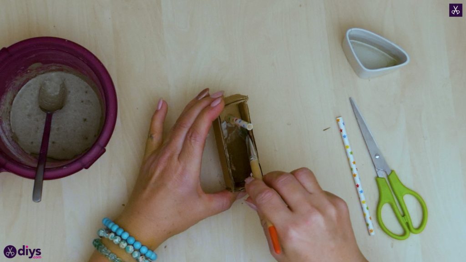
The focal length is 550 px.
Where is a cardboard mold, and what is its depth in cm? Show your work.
Pixel: (233, 143)
Edge pixels: (232, 95), (235, 191)
Size in pixels = √((235 - 232)² + (191 - 95)²) = 96 px
Actual size ≈ 10.4 cm
Distance from the camera = focal length · actual size / size in pixels = 550 · 10.4 / 96 = 59.6 cm
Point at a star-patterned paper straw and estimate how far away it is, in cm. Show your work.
Pixel: (356, 176)
Edge pixels: (339, 117), (372, 235)
Size in pixels = √((372 - 339)² + (235 - 117)²) = 123 px
Actual size ≈ 13.8 cm
Distance from the camera = focal length · actual size / size in pixels = 550 · 13.8 / 123 = 61.7 cm
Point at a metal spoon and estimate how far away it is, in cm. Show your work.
Pixel: (49, 107)
Edge pixels: (36, 201), (54, 79)
Size in pixels = √((54 - 36)² + (201 - 79)²) = 123 px
Actual size ≈ 13.2 cm
Distance from the camera = focal length · actual size / size in pixels = 550 · 13.2 / 123 = 59.0 cm
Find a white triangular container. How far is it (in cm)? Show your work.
Pixel: (375, 44)
Edge pixels: (343, 42), (407, 63)
Size in pixels = √((407 - 343)² + (63 - 42)²) = 67 px
Actual size ≈ 7.7 cm
Distance from the camera = focal length · actual size / size in pixels = 550 · 7.7 / 67 = 63.2 cm
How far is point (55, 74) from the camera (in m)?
0.603
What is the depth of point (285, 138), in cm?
62.2
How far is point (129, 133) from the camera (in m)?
0.607
